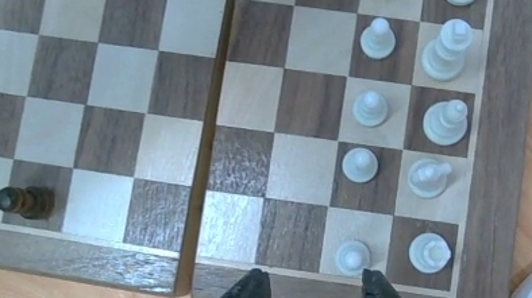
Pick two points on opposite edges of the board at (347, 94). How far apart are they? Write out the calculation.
True span ≈ 14.2 cm
Edges: (224, 79), (527, 118)
Span in the image = √((527 - 224)² + (118 - 79)²) = 305 px
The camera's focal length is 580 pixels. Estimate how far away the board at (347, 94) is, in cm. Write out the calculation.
Distance from the camera = focal length · true span / span in the image = 580 · 14.2 / 305 = 27.0 cm
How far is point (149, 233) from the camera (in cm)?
26.9
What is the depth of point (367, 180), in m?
0.264
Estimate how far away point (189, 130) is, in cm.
27.2
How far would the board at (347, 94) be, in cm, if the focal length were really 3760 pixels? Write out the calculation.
Distance from the camera = focal length · true span / span in the image = 3760 · 14.2 / 305 = 175.1 cm
